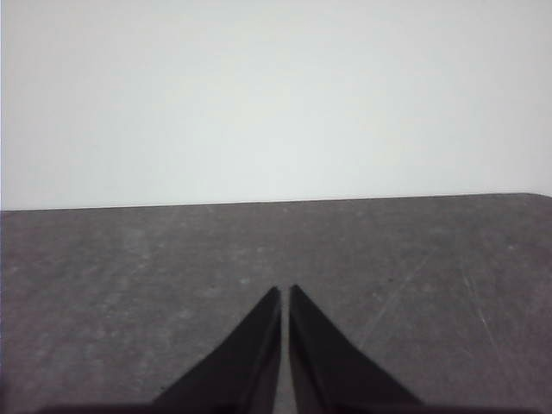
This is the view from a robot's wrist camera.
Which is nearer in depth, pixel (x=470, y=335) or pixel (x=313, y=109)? pixel (x=470, y=335)
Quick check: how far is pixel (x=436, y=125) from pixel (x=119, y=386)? roughly 640 mm
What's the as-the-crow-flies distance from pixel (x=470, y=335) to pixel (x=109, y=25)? roughly 679 mm
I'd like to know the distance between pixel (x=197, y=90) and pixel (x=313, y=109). roughly 207 mm
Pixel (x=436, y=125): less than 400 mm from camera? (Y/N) N
